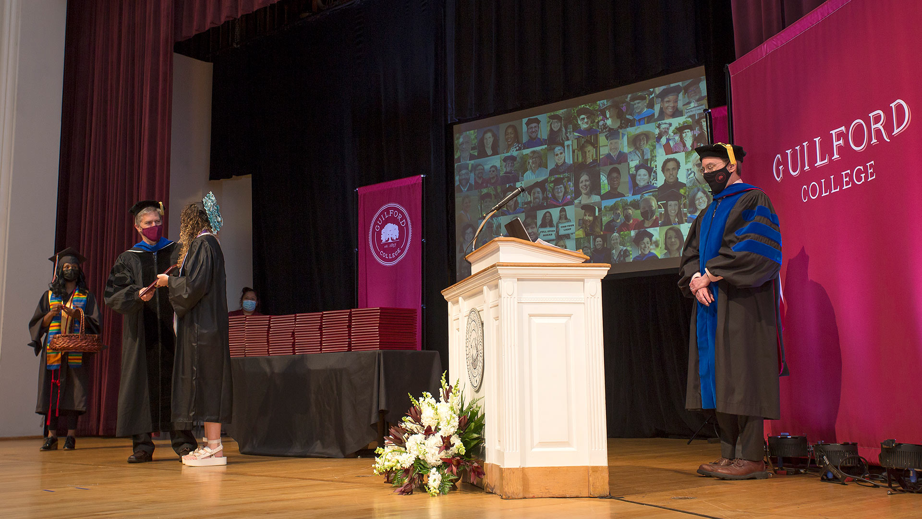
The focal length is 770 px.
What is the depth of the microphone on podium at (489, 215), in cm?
316.2
